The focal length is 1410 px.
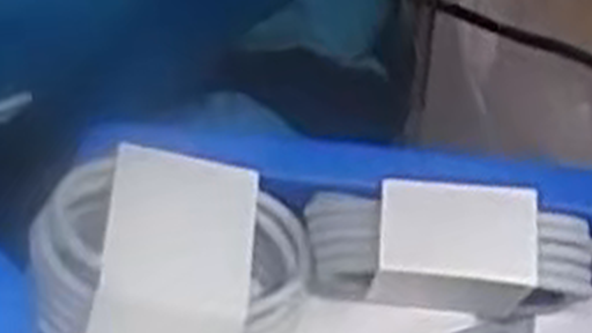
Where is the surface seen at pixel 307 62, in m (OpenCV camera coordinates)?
(0.005, -0.044, 0.600)

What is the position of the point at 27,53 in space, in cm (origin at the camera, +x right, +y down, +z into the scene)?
(-7.0, -2.9, 36.9)

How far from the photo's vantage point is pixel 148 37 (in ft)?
1.32

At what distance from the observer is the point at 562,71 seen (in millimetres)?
731

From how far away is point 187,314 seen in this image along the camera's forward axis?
1.058ft

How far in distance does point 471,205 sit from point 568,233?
2.9 cm

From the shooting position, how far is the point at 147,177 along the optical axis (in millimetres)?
332

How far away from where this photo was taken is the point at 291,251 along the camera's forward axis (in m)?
0.34

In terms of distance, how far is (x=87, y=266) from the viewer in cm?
31.9

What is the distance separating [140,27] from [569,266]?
13.8 centimetres

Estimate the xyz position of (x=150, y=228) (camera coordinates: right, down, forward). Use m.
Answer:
(-0.033, 0.014, 0.326)

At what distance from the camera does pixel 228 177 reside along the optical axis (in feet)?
1.12

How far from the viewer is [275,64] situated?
0.59 m

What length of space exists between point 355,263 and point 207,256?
3.5 centimetres

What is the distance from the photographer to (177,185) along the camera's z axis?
33.4 cm
